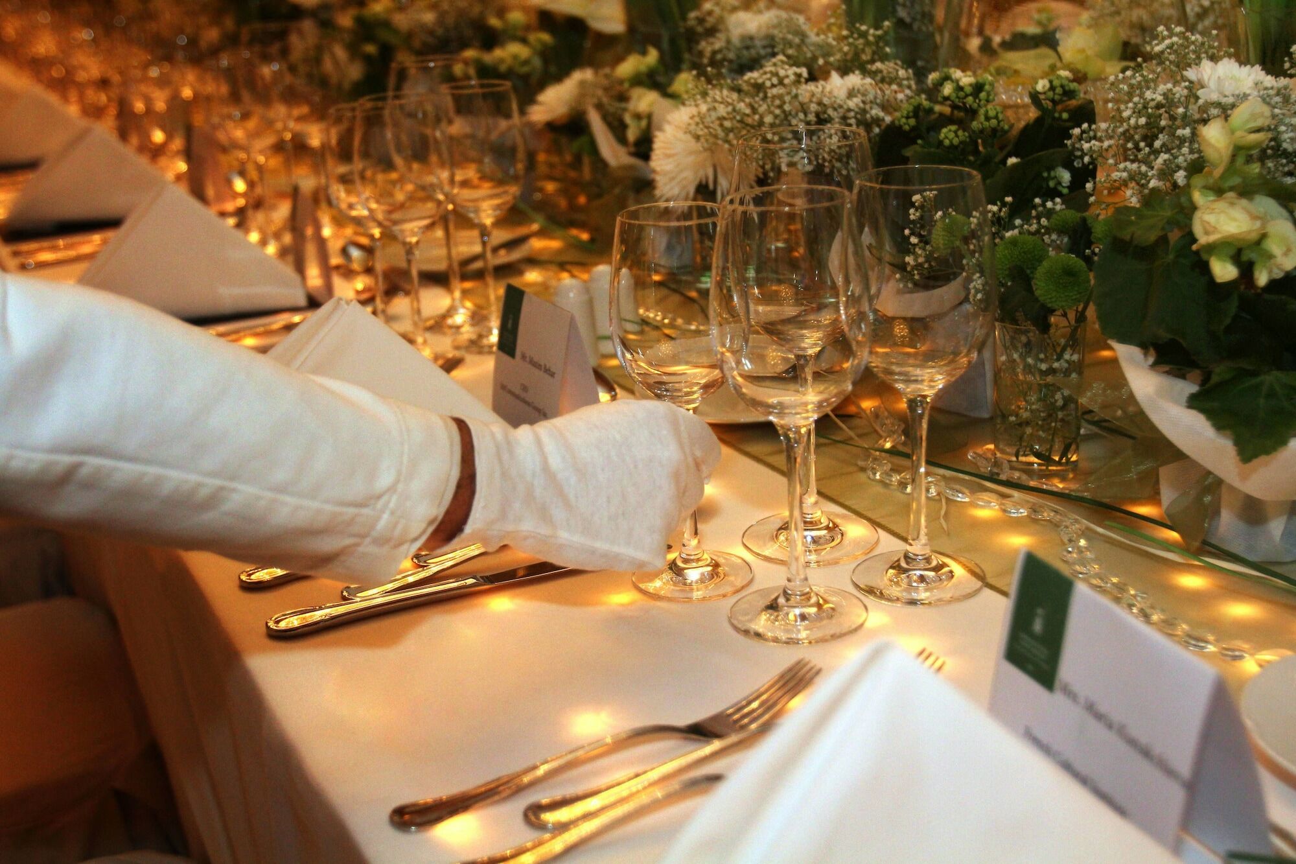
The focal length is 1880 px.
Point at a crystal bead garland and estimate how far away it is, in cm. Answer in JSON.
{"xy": [1068, 536], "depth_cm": 87.6}
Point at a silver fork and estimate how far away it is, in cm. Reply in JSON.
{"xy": [612, 742], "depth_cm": 72.0}
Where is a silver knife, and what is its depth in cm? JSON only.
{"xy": [400, 599], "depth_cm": 86.3}
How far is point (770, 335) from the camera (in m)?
0.764
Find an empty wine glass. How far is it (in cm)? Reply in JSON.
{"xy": [792, 365], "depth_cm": 77.1}
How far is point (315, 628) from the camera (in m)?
0.851
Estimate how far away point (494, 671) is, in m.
0.809
